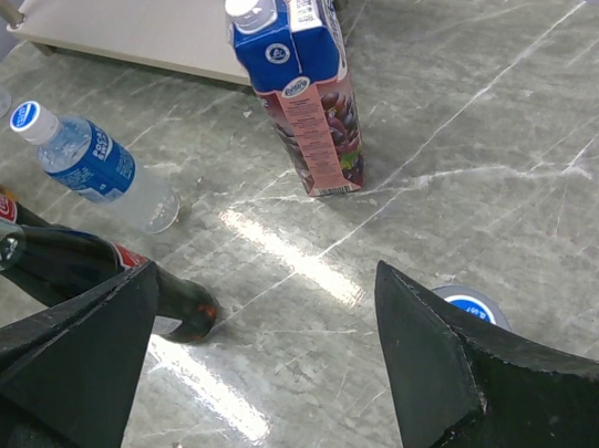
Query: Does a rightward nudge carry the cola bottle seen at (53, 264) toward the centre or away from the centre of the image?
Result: toward the centre
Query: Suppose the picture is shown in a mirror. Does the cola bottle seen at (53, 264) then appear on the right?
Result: yes
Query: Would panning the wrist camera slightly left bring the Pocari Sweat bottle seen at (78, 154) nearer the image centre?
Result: yes
